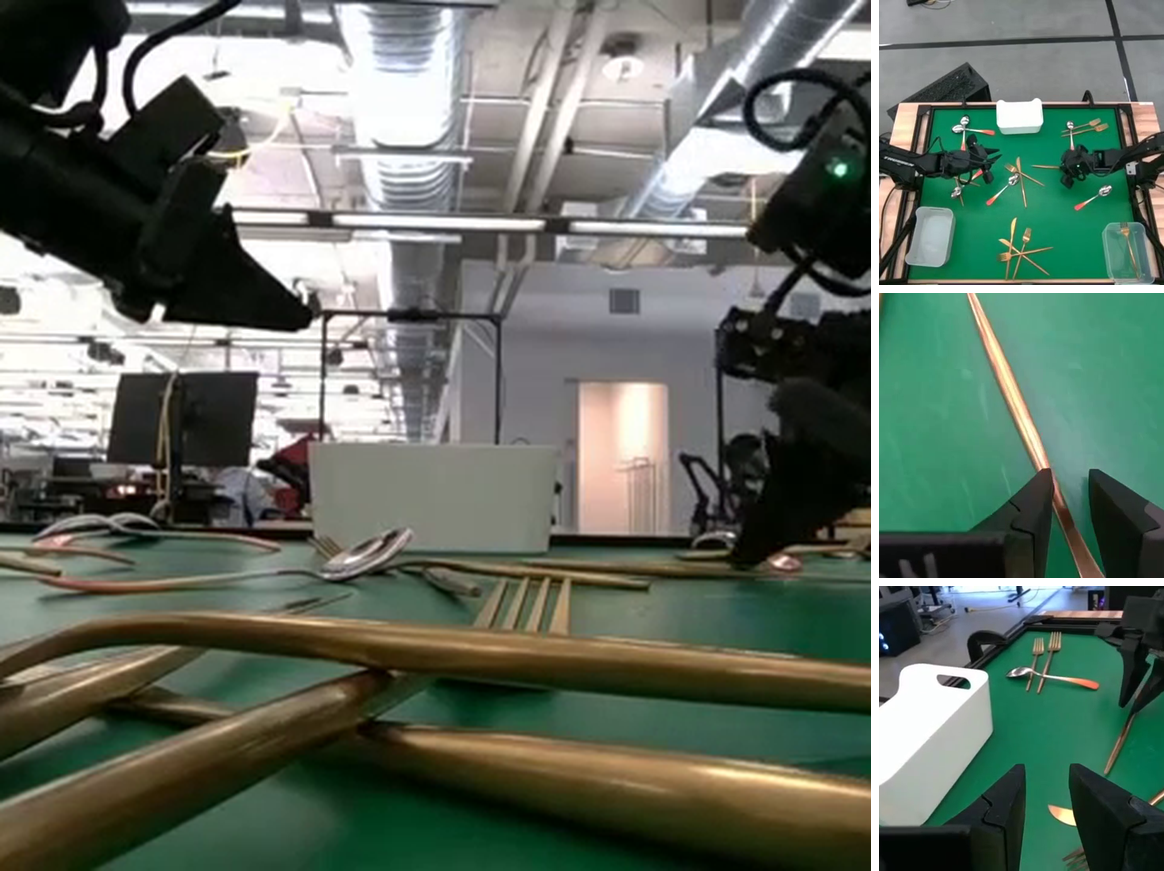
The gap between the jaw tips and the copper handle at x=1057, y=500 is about 0.01 meters.
